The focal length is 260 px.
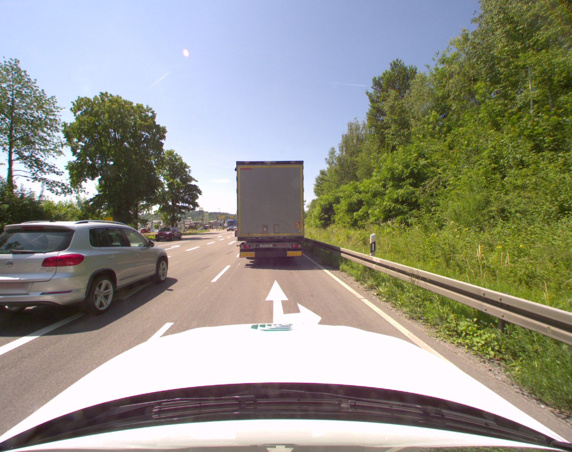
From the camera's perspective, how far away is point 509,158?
1024 centimetres

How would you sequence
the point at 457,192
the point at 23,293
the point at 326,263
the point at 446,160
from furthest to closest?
1. the point at 446,160
2. the point at 457,192
3. the point at 326,263
4. the point at 23,293

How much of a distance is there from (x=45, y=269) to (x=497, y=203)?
11.8m

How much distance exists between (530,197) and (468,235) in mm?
1923

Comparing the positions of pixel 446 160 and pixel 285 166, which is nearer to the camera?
pixel 285 166

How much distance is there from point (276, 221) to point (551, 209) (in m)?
7.82

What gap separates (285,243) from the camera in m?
10.0

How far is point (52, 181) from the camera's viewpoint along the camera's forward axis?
24122 millimetres

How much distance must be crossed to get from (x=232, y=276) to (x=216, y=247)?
36.5 ft

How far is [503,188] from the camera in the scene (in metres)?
9.79

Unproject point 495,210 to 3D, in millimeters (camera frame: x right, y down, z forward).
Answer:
(6828, -500, 9013)

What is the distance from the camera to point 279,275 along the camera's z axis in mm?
8039

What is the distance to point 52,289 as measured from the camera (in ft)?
11.0

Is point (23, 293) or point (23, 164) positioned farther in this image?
point (23, 164)

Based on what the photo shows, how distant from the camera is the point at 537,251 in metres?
6.40

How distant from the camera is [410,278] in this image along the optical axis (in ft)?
16.2

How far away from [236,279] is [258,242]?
4726 mm

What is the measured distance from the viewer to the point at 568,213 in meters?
7.61

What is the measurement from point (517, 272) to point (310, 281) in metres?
4.50

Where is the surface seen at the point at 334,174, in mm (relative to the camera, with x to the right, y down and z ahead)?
(6512, -7025, 36226)

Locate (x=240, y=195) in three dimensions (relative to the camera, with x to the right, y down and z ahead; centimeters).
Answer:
(-179, -115, 979)

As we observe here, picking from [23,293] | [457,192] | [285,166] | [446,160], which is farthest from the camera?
[446,160]

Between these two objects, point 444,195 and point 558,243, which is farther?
point 444,195
